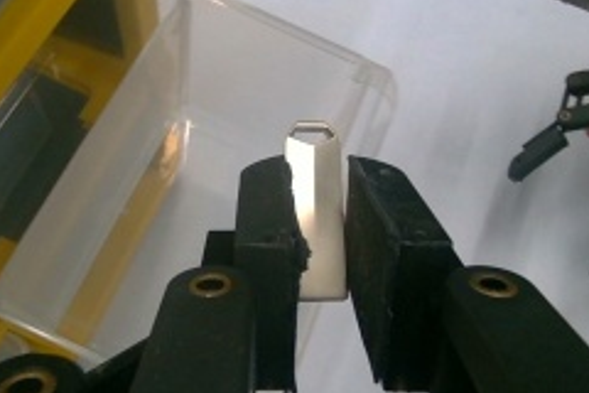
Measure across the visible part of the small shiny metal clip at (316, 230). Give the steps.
Actual size ≈ 3.2 cm
Edges: (311, 121), (320, 297)
Size in the image = √((320 - 311)² + (297 - 121)²) = 176 px
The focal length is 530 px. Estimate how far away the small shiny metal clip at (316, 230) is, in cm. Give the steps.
Depth = focal length × actual size / size in the image = 530 × 3.2 / 176 = 9.6 cm
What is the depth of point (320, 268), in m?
0.096
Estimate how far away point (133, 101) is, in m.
0.185
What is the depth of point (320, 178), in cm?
9.8
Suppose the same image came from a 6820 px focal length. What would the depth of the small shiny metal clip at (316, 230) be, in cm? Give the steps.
Depth = focal length × actual size / size in the image = 6820 × 3.2 / 176 = 124.0 cm
